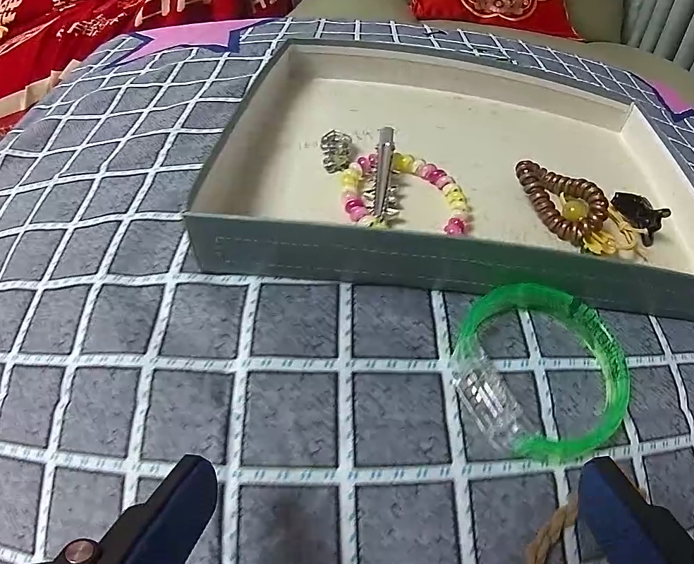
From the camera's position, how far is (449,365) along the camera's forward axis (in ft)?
0.538

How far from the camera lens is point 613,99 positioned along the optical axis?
0.954 ft

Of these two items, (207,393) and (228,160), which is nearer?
(207,393)

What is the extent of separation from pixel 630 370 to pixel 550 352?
0.043 meters

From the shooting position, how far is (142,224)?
20.9cm

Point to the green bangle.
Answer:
(541, 366)

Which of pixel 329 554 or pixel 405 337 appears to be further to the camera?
pixel 405 337

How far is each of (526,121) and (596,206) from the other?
127mm

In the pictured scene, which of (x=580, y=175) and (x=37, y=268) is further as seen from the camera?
(x=580, y=175)

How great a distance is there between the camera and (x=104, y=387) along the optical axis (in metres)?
0.152

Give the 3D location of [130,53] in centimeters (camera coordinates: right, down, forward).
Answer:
(-24.2, -25.5, 38.8)

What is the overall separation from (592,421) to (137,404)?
17.9 cm

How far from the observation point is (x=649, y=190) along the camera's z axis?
10.14 inches

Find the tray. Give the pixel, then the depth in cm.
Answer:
(463, 268), 17.2 cm

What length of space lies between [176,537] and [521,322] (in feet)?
0.513

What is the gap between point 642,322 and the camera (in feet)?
0.595

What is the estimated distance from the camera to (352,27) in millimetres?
419

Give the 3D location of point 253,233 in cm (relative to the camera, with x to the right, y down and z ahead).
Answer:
(-3.7, -1.9, 16.8)

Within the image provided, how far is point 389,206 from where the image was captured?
0.702ft

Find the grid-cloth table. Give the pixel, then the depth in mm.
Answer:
(39, 345), 162 mm
